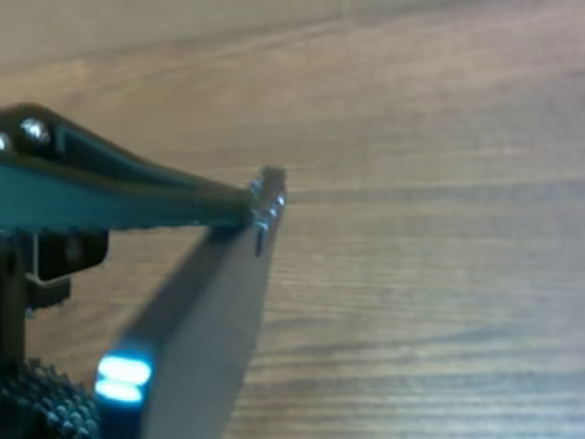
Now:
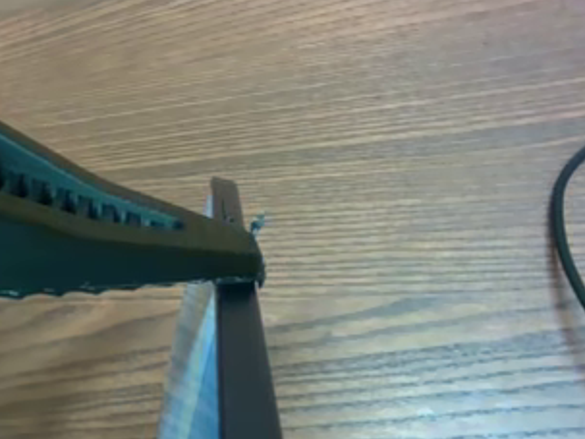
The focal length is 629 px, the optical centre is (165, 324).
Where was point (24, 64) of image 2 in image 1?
[153, 95]
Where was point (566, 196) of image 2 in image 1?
out of view
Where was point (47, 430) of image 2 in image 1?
hidden
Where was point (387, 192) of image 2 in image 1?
[476, 231]
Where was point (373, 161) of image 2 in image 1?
[466, 203]
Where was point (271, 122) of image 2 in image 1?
[374, 161]
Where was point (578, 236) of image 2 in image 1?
out of view
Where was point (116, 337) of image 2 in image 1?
hidden
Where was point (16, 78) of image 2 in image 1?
[146, 106]
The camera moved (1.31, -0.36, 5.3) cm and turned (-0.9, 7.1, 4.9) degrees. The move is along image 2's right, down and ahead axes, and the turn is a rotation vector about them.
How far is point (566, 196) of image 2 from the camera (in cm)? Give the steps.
Same point in image 1: out of view, so can't triangulate
Estimated depth ≈ 29.3 cm
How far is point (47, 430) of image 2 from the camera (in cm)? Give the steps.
Same point in image 1: hidden, so can't triangulate
Estimated depth ≈ 32.7 cm
